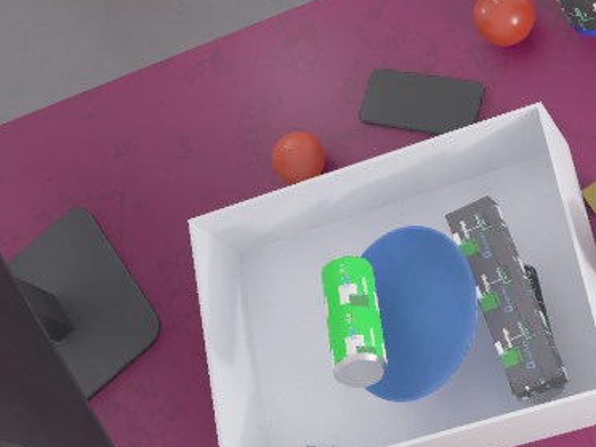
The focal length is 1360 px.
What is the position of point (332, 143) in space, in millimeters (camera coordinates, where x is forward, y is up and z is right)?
(1567, 93, 40)

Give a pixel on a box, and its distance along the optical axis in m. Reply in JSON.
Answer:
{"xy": [507, 298], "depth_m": 1.314}

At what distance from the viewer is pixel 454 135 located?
1.373 meters

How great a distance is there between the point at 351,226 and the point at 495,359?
0.759ft

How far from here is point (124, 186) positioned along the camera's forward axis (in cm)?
166.8

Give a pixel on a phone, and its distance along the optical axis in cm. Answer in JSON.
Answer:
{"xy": [420, 101], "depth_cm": 152.8}

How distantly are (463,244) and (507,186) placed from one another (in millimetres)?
143

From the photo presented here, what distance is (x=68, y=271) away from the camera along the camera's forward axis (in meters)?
1.650

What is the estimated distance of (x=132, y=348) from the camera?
1.579m

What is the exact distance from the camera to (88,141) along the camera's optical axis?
1.711 m

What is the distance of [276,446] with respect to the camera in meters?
1.476

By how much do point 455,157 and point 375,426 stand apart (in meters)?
0.296

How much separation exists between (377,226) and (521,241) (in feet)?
0.550

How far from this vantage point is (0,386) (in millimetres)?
1288

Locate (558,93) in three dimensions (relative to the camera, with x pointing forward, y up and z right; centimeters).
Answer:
(147.0, 14.2, 28.5)

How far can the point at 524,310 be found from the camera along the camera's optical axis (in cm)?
130.4
